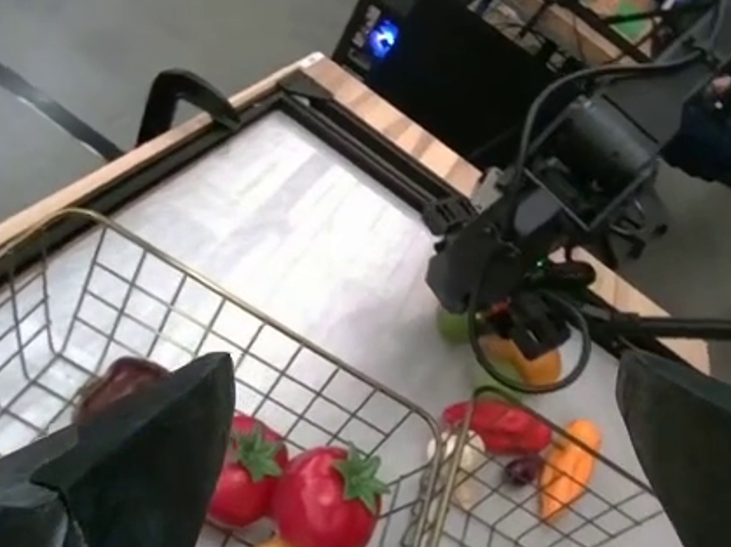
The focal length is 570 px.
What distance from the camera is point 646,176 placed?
400 millimetres

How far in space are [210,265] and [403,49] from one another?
162.2 centimetres

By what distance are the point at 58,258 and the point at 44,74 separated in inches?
63.78

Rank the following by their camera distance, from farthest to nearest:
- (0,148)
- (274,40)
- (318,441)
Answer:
(274,40)
(0,148)
(318,441)

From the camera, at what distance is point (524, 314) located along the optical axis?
0.508m

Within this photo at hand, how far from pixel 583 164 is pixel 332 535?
0.310m

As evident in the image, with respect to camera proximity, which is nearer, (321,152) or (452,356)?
(452,356)

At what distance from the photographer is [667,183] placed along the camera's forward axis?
3713 mm

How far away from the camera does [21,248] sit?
0.433 metres

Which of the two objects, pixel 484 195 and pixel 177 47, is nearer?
pixel 484 195

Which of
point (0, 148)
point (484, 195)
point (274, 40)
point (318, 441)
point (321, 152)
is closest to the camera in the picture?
point (318, 441)

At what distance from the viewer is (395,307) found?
606 millimetres

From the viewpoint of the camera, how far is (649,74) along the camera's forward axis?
41.1 centimetres

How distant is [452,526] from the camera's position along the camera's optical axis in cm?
47.4

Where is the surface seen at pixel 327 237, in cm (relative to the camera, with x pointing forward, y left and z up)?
(62.4, 4.2, 3.9)

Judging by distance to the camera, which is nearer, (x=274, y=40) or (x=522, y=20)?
(x=522, y=20)

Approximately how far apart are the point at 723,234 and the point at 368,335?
4.013 meters

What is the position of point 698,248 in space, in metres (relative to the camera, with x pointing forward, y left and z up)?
(3.420, -2.049, 0.155)

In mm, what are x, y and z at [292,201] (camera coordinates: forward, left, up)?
(634, 81, 80)

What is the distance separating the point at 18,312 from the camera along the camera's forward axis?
1.371 ft

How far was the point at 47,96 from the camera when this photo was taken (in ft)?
5.607

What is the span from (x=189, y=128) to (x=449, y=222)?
0.294 meters

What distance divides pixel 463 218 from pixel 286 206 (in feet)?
0.642
